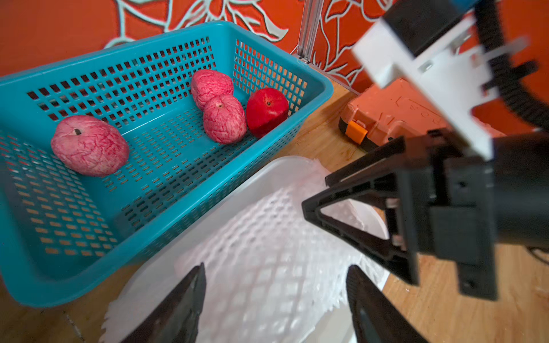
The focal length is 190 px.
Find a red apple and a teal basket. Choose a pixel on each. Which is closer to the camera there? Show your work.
Red apple: at (267, 101), depth ≈ 30.3 cm
Teal basket: at (81, 225), depth ≈ 18.9 cm
Compare the depths: 18.9 < 30.3
Closer: teal basket
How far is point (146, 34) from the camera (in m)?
0.297
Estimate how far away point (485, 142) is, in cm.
10.2
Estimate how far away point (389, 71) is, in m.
0.106
